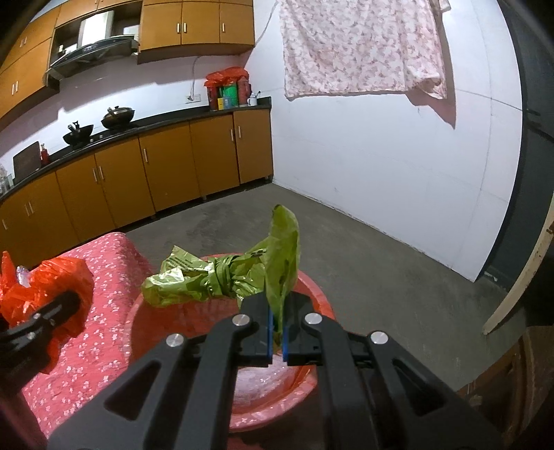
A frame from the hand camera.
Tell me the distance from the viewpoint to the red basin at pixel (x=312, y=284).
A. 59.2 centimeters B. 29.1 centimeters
B.
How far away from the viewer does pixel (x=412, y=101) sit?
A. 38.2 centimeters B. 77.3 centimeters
B.
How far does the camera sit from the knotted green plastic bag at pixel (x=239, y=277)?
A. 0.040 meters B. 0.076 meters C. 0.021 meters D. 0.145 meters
D.
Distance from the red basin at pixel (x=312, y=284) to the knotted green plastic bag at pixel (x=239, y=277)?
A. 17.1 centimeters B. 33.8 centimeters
A.
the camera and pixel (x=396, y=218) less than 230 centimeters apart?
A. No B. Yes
B.
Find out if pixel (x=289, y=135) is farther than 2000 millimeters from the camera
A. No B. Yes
A.
